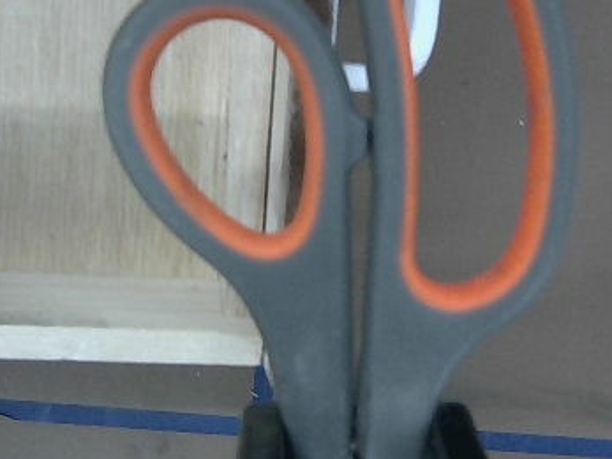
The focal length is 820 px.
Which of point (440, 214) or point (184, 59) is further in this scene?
point (440, 214)

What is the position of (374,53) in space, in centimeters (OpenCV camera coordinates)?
(1.2, -3.0, 13.8)

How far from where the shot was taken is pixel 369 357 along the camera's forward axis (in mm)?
146

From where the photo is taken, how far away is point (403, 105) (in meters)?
0.14

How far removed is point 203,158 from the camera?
0.26 meters

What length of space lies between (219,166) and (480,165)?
0.573 feet

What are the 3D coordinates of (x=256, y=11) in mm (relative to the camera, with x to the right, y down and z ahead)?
(-8, -37, 136)

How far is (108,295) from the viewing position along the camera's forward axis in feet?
0.81

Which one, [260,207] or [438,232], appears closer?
[260,207]

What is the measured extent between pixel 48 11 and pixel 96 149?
45mm

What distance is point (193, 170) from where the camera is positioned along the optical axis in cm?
26.2

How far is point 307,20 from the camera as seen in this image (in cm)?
13.7

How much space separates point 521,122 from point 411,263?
26.5cm

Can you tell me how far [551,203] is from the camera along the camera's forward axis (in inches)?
6.00

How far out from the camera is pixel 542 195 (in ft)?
0.50

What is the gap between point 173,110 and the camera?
257mm

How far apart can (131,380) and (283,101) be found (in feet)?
0.78

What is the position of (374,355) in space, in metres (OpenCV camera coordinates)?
(0.012, 0.022, 0.146)

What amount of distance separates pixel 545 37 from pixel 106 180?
0.16 metres

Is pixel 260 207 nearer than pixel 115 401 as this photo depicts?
Yes

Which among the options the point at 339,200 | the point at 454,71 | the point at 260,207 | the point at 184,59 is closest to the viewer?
the point at 339,200

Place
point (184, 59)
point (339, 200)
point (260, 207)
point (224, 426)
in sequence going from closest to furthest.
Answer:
point (339, 200) → point (260, 207) → point (184, 59) → point (224, 426)

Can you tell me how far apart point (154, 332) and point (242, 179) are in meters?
0.05
